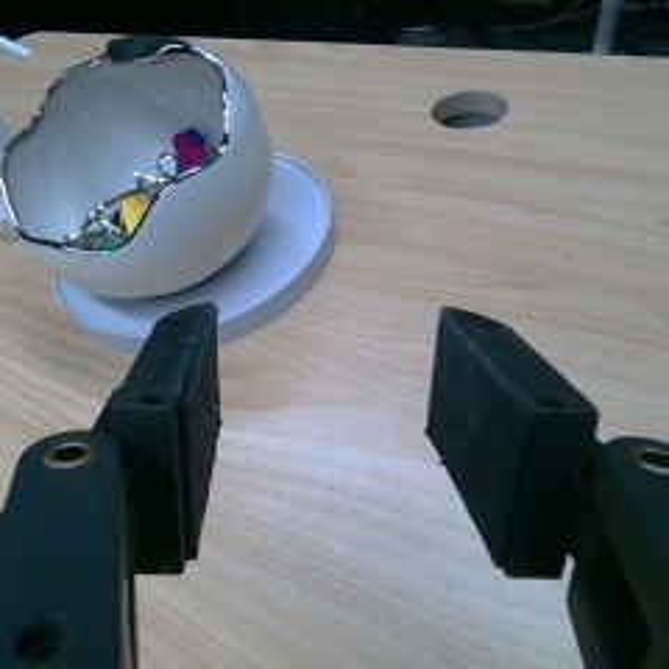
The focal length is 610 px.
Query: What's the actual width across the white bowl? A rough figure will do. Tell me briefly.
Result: roughly 12 centimeters
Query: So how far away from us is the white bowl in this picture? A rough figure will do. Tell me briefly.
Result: 33 centimeters or so.
